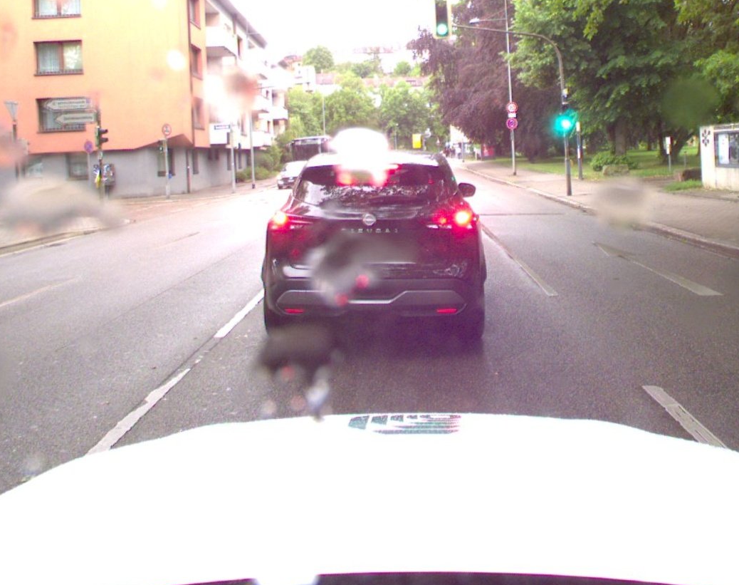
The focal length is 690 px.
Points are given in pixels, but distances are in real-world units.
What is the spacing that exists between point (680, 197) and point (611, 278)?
11.4m

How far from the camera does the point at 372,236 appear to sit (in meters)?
5.27

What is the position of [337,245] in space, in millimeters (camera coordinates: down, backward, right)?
(-368, -5319, -241)

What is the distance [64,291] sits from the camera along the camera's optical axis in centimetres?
913

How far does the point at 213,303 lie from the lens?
24.8 ft

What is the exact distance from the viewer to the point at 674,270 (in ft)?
29.1

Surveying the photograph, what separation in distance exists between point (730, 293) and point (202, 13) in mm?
35961

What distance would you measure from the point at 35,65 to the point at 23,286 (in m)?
28.3

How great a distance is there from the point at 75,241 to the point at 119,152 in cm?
1970

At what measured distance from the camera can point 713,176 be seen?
63.9ft

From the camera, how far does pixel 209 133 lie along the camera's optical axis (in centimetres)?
3881

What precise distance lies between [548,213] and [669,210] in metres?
3.00

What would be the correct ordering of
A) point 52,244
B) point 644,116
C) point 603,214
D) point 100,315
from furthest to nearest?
point 644,116 > point 603,214 > point 52,244 > point 100,315

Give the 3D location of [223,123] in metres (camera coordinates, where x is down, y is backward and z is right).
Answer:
(-9.52, -38.79, -8.35)

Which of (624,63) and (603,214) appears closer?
(603,214)

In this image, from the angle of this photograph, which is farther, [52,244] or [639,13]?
[639,13]

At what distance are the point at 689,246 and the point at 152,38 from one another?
29.1 m

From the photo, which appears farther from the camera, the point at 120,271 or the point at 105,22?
the point at 105,22

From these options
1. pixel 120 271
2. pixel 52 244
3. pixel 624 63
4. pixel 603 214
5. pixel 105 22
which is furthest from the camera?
pixel 105 22

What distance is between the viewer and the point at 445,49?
5913cm

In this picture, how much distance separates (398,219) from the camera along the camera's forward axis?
208 inches

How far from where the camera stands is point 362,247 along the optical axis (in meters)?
5.28

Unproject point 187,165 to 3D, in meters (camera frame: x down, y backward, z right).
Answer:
(-6.51, -35.54, -9.42)
